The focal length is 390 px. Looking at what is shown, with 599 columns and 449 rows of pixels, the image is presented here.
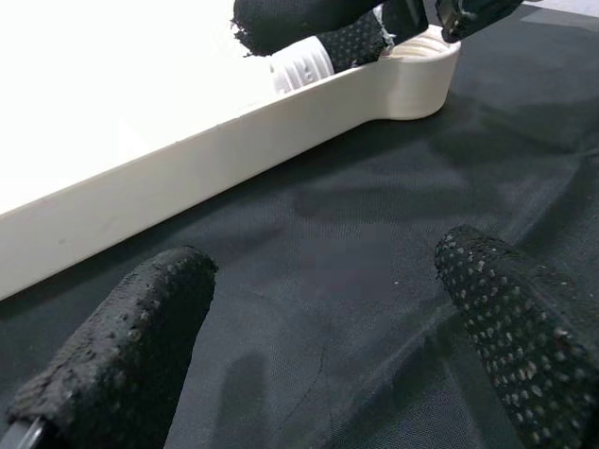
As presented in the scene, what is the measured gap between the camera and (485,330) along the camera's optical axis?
80mm

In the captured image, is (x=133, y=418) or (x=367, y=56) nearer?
(x=133, y=418)

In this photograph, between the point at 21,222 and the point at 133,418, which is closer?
the point at 133,418

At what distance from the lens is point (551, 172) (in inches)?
8.07

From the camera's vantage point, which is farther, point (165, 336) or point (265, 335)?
point (265, 335)

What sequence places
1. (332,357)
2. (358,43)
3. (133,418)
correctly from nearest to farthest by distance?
(133,418) → (332,357) → (358,43)

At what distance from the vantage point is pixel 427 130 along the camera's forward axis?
0.240 m

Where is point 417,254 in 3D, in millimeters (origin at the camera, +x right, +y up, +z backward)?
(53, -14, -175)

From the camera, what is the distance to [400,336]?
147mm

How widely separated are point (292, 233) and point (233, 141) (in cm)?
5.3

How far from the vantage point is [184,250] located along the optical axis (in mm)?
87

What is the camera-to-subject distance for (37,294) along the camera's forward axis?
17.0 centimetres

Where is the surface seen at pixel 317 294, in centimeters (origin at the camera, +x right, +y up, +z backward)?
(0.8, -3.0, -16.5)

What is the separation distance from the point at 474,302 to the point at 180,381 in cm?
6.4

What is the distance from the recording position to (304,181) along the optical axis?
21.0 cm

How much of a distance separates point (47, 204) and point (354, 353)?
13.1cm

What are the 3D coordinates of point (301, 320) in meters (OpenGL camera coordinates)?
(0.001, -0.039, -0.156)

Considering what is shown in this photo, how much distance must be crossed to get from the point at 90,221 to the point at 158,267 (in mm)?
109

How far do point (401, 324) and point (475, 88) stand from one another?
0.205 metres

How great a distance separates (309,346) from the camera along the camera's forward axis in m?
0.149

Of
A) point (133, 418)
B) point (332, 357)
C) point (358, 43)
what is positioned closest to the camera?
point (133, 418)

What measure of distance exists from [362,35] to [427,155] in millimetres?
76

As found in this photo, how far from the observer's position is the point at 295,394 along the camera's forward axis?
5.37 inches
